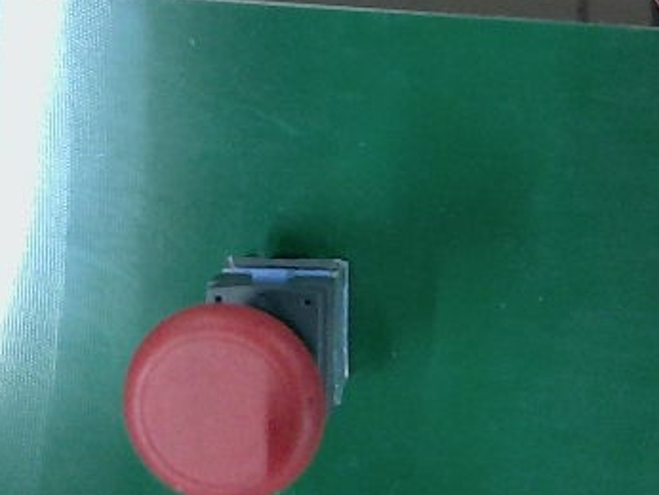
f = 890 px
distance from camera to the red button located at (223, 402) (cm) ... 16.9
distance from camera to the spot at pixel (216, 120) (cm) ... 22.9
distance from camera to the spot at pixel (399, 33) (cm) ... 21.8
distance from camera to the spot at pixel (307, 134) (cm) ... 22.6
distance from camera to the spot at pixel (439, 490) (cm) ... 23.5
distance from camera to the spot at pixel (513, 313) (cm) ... 22.6
